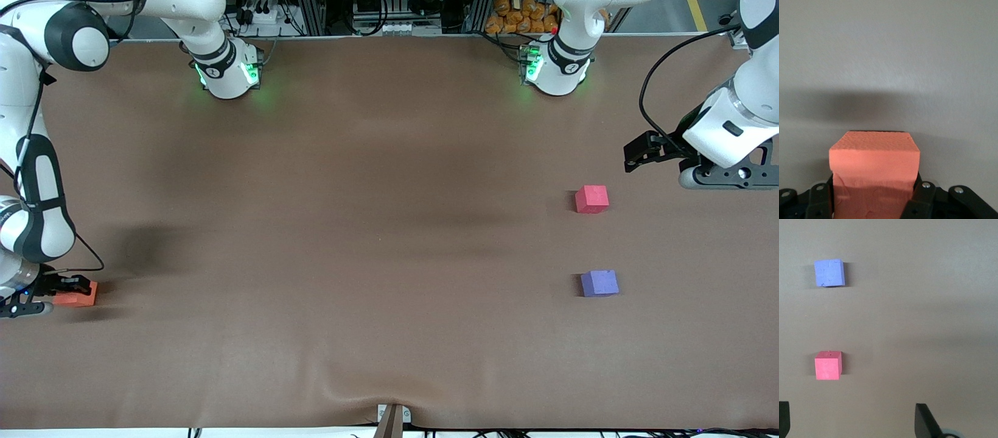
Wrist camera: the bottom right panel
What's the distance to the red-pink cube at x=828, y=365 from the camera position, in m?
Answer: 0.546 m.
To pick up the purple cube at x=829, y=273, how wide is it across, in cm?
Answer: That'd be about 6.8 cm.
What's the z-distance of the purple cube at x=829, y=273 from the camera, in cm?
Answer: About 49.6 cm from the camera.
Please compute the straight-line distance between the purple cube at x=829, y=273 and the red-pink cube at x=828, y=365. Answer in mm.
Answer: Estimated: 228 mm.
